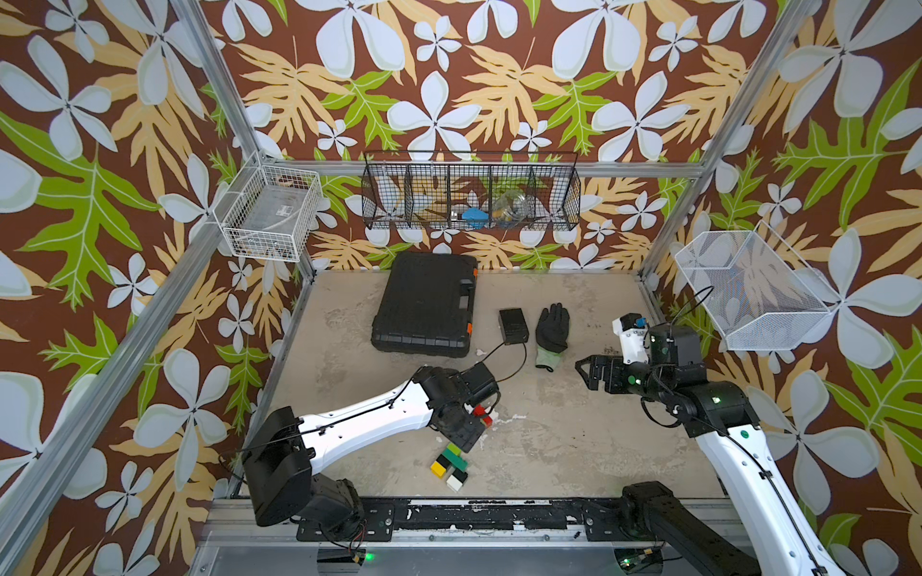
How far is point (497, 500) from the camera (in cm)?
78.7
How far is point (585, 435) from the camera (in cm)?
87.9
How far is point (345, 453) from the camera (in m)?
0.461
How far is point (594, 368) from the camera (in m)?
0.640
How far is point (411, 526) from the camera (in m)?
0.753
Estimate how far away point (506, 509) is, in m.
0.780
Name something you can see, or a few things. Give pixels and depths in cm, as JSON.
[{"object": "small black battery box", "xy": [515, 331], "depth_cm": 101.3}, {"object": "black green work glove", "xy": [552, 330], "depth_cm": 105.9}, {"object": "black base rail", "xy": [333, 520], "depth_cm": 61.6}]
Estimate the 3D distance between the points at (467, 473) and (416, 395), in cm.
39.4
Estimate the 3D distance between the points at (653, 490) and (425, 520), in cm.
46.8
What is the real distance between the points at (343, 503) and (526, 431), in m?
0.463
